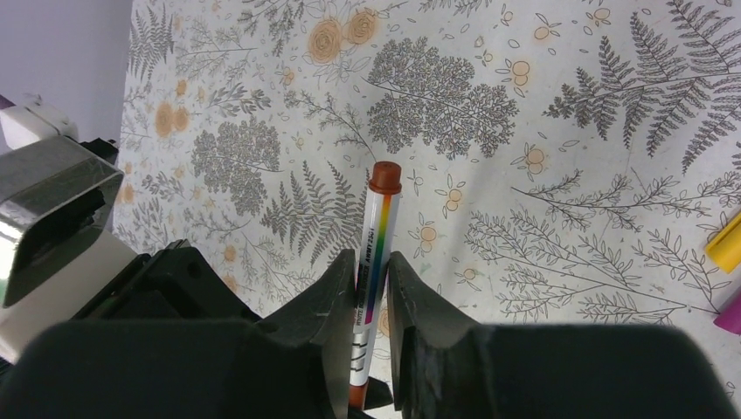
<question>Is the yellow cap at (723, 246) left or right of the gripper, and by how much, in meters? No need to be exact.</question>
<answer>0.18 meters to the right</answer>
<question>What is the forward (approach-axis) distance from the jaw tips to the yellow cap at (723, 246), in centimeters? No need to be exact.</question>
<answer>3 centimeters</answer>
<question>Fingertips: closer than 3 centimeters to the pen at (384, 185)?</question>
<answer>no</answer>
